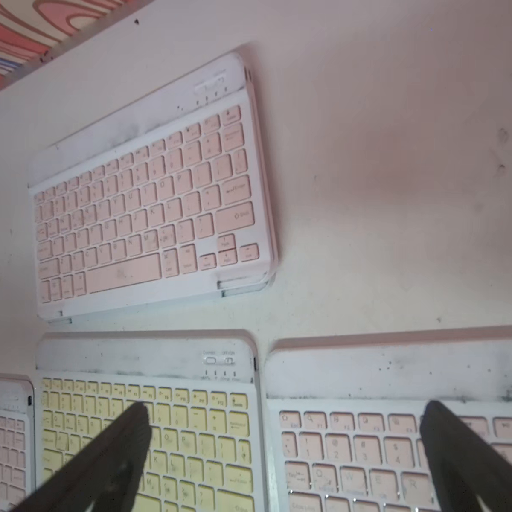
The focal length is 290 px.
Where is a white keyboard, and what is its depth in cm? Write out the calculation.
Pixel: (154, 225)
Endpoints: (132, 104), (160, 300)
Span in the image = √((160 - 132)² + (300 - 104)²) = 198 px
Real span ≈ 16.2 cm
Distance from the camera = focal length × real span / span in the image = 290 × 16.2 / 198 = 23.7 cm
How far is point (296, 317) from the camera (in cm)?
19.4
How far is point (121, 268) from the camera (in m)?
0.24
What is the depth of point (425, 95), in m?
0.17
